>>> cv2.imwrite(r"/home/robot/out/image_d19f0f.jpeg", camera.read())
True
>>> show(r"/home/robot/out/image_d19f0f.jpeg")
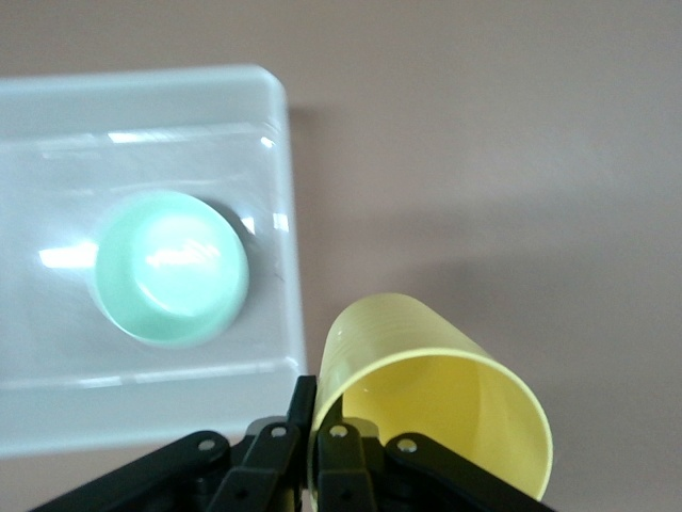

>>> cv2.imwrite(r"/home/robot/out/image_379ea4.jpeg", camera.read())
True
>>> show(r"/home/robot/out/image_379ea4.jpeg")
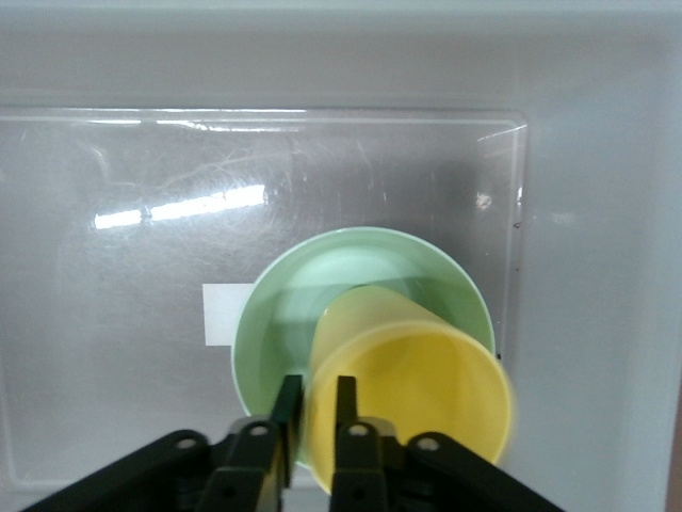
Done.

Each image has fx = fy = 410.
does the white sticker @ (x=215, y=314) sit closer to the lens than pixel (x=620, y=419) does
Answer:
No.
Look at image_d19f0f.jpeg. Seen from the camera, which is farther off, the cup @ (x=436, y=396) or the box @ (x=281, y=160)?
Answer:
box
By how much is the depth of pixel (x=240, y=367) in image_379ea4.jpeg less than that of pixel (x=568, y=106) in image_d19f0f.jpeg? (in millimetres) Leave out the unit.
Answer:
184
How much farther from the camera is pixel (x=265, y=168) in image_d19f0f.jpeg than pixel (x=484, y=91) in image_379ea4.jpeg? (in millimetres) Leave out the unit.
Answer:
168
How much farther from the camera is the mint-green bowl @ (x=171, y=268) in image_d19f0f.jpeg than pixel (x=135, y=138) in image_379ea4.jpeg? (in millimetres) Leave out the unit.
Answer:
148
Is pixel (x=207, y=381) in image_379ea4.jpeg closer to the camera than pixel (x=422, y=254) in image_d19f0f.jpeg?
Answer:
Yes.
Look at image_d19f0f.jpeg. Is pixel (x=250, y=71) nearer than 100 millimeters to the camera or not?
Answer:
No.
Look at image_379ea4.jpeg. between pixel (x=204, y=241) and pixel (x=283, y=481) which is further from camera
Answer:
pixel (x=204, y=241)
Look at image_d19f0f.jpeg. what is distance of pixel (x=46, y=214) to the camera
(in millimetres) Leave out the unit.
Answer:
349
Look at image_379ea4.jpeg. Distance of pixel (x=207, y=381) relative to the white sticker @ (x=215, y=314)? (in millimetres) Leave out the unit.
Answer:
39
